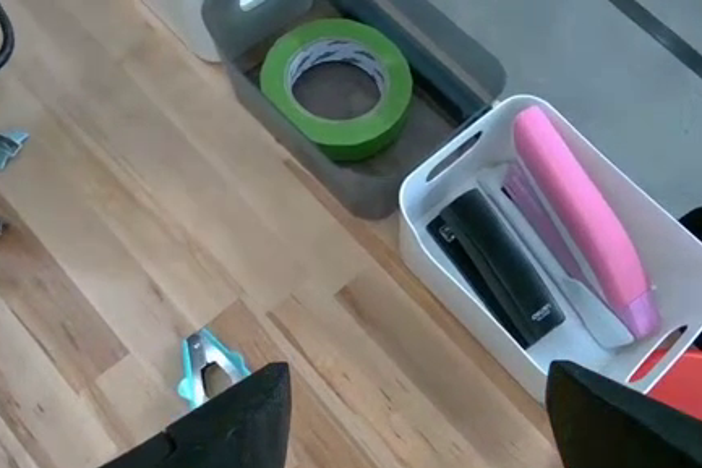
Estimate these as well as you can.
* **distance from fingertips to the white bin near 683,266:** 31.6 cm
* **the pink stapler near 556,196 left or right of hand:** Right
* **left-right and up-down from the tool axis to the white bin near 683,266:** Right 19.6 cm, down 5.2 cm
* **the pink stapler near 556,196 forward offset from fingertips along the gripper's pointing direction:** 26.1 cm
